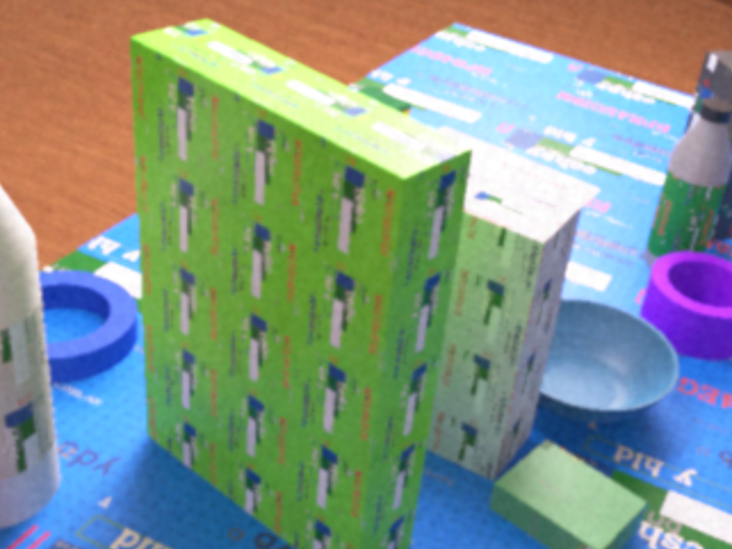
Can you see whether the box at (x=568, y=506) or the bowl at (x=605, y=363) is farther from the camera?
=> The bowl.
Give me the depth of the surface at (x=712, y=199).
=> Approx. 37in.
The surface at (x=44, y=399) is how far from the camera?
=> Approx. 26in.
